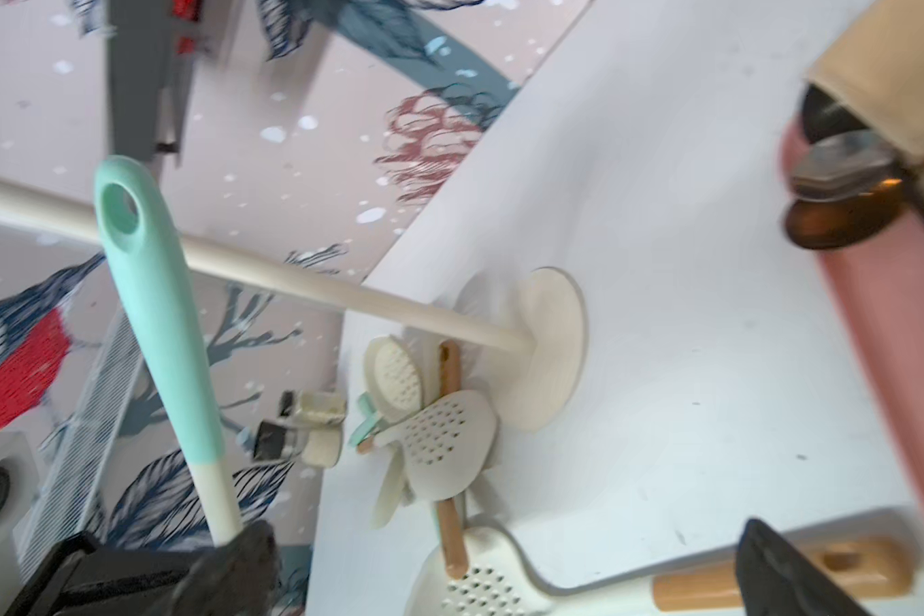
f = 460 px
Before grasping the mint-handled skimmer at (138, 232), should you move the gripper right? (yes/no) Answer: No
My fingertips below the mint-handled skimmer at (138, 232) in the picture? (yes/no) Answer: Yes.
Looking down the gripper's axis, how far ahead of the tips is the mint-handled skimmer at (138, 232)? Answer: Looks like 6.8 cm.
